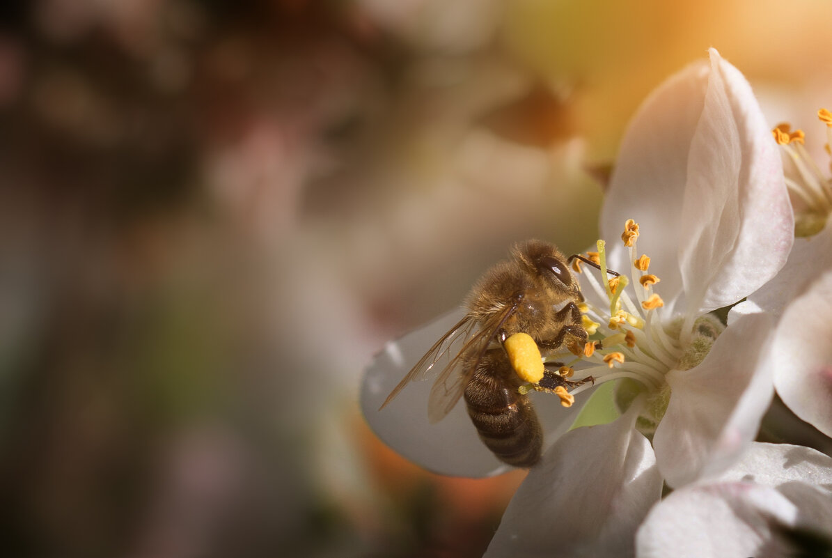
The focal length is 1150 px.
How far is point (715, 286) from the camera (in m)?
0.062
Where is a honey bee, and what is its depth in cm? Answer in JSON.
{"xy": [486, 357], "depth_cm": 6.4}
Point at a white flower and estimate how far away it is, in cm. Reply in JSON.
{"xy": [694, 262], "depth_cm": 6.5}
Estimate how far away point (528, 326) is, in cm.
6.4
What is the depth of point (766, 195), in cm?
5.7
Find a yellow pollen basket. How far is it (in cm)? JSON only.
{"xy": [525, 357], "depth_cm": 6.2}
